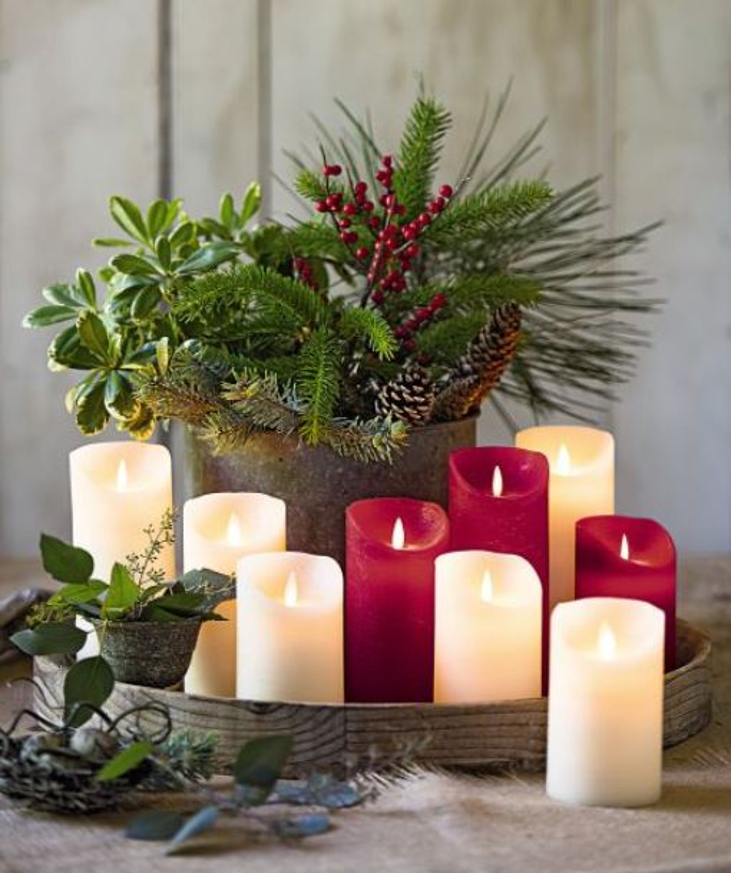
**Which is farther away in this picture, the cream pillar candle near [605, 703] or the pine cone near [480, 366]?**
the pine cone

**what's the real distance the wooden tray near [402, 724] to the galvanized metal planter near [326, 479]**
0.23 meters

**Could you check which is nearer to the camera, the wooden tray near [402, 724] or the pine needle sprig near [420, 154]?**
the wooden tray

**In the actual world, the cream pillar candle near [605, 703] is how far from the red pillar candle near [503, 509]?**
0.20 meters

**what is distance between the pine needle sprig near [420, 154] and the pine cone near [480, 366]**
0.20 meters

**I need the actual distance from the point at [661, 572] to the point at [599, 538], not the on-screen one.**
0.05 meters

